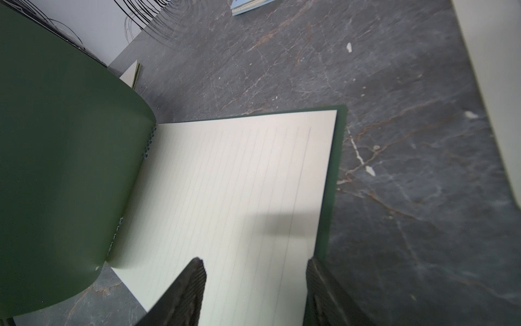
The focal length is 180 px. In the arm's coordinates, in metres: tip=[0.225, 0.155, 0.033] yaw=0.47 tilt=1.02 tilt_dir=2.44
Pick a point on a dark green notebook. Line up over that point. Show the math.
Dark green notebook: pixel (219, 190)
Where the gripper would land: (278, 264)
Offset right in the image ≈ -0.055 m
Offset up in the image ≈ 0.054 m
Image right, in the arm's axes = (cos(yaw), sin(yaw)) = (cos(0.47), sin(0.47)) = (0.892, 0.453)
Image up, in the arm's axes = (-sin(yaw), cos(yaw)) = (-0.453, 0.892)
Move = offset right * image right + offset up * image up = -0.055 * (0.892, 0.453) + 0.054 * (-0.453, 0.892) = (-0.074, 0.023) m
Goal = tip + move = (0.225, 0.155) + (-0.074, 0.023) = (0.151, 0.178) m
Length of the move = sqrt((-0.074)^2 + 0.023^2) = 0.077 m
Lined up before moving (within 0.02 m)? 0.077 >= 0.02, so no
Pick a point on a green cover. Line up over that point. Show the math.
Green cover: pixel (76, 121)
Where the gripper would land: (278, 264)
Offset right in the image ≈ -0.152 m
Offset up in the image ≈ 0.107 m
Image right, in the arm's axes = (cos(yaw), sin(yaw)) = (cos(0.47), sin(0.47)) = (0.892, 0.453)
Image up, in the arm's axes = (-sin(yaw), cos(yaw)) = (-0.453, 0.892)
Move = offset right * image right + offset up * image up = -0.152 * (0.892, 0.453) + 0.107 * (-0.453, 0.892) = (-0.184, 0.027) m
Goal = tip + move = (0.225, 0.155) + (-0.184, 0.027) = (0.041, 0.182) m
Length of the move = sqrt((-0.184)^2 + 0.027^2) = 0.186 m
Lined up before moving (within 0.02 m)? 0.186 >= 0.02, so no
